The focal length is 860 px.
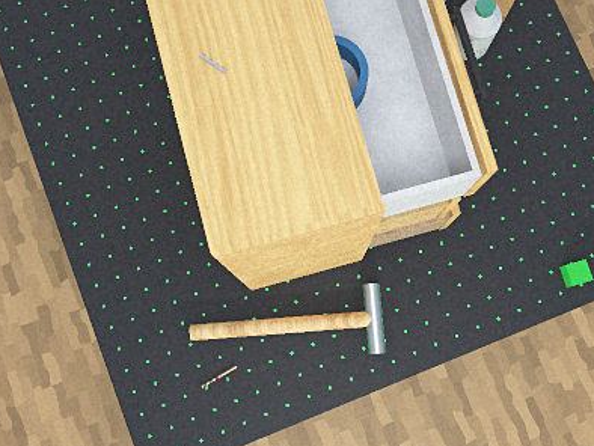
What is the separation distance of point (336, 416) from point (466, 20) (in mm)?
1176

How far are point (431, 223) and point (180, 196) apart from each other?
1.378 feet

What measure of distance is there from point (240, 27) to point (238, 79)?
0.192ft

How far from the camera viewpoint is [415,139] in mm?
1075

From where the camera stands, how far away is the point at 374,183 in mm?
903

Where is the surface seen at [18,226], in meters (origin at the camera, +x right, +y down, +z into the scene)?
(-0.730, 0.009, 2.261)

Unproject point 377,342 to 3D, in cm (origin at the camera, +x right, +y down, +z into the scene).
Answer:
(12.7, 18.8, 135.2)

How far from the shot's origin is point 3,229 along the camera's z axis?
226.0 cm

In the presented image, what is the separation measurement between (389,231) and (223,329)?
0.311m

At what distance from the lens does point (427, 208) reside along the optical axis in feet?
3.625

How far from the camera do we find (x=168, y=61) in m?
0.928

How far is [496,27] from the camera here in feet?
4.370

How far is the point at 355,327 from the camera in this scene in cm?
136.8

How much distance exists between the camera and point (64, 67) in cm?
145.8

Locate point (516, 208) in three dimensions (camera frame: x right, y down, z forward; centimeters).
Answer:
(36.0, -2.4, 140.4)

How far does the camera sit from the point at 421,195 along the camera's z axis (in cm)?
96.4
